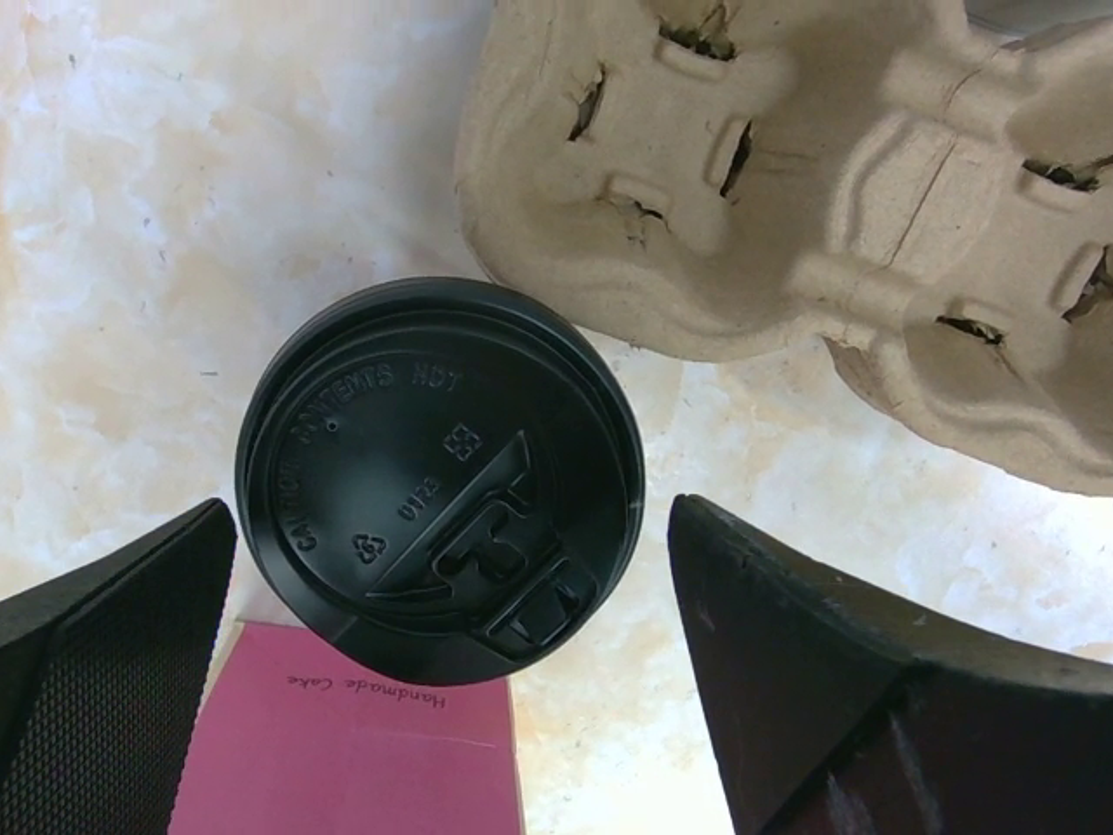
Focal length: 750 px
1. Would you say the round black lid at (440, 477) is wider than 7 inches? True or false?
false
